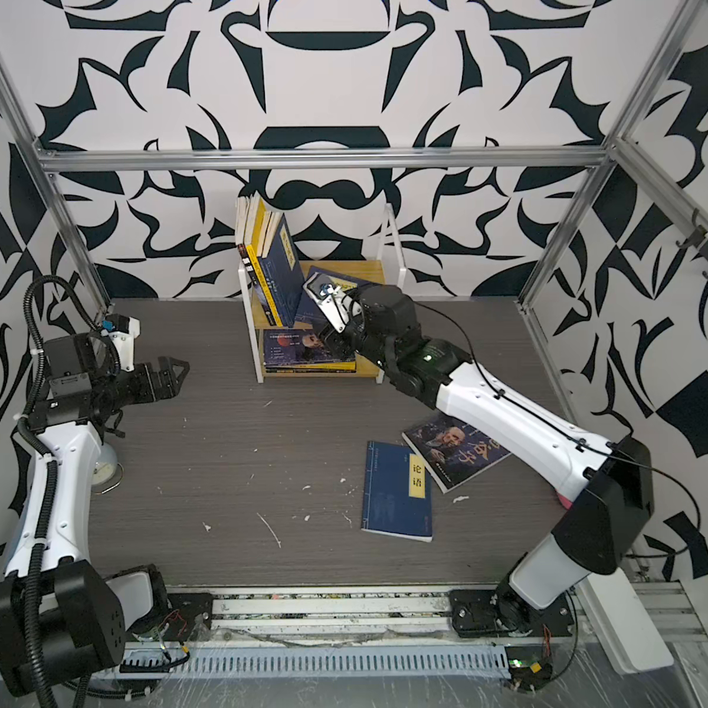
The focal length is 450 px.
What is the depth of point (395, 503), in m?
0.86
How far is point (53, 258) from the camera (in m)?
1.04
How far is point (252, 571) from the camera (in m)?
0.81
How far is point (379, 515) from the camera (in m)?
0.86
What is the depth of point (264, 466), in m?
0.93
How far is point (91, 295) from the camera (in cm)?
123.4
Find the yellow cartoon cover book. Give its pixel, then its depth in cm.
(261, 271), 79.3 cm
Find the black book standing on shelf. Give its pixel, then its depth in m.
(246, 259), 0.772 m
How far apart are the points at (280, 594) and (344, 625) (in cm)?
11.9
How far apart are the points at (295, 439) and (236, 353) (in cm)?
22.5
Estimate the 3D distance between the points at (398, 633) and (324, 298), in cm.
56.6
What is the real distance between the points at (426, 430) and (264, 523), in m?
0.39
